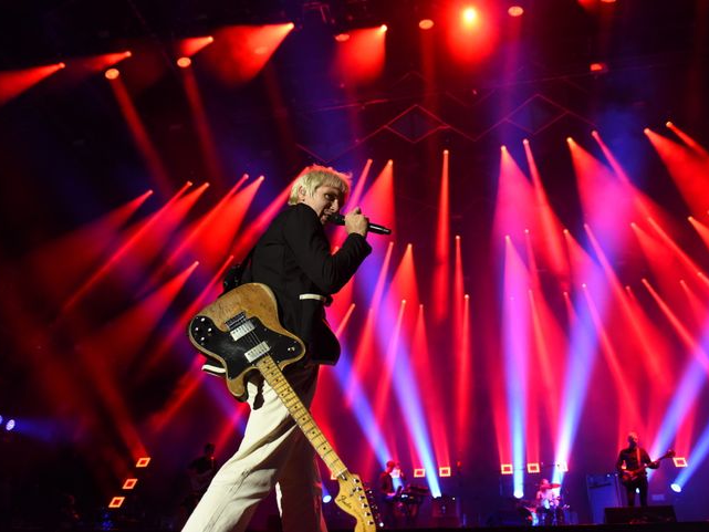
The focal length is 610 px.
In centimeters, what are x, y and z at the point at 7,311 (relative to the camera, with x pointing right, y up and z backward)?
(-526, -69, -928)

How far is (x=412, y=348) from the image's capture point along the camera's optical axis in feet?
44.8

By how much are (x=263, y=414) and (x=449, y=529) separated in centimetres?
232

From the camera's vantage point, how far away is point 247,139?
9001mm

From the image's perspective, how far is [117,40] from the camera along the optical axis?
7.25 m

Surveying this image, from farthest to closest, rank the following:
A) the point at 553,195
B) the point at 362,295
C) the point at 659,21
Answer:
1. the point at 362,295
2. the point at 553,195
3. the point at 659,21

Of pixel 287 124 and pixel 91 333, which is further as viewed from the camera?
pixel 91 333

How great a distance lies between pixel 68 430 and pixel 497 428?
8755 mm

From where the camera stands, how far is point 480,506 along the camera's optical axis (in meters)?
12.8

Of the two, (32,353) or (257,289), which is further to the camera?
(32,353)

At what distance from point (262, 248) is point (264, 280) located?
0.14m

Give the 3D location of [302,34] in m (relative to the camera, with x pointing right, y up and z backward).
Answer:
(-0.63, 2.79, -7.31)

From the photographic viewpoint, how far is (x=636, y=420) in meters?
12.8

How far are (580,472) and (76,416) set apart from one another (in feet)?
33.3

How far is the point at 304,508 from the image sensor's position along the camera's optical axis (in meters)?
1.95

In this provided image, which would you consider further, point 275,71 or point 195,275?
point 195,275

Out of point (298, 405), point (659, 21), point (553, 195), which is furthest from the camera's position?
point (553, 195)

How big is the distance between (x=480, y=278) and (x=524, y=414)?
340 centimetres

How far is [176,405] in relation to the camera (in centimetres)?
1284

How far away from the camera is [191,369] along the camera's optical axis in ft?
42.2

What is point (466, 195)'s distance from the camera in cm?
1016

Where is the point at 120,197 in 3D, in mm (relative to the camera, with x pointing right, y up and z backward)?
(-3707, 1085, -9644)

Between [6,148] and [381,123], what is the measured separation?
5022 mm
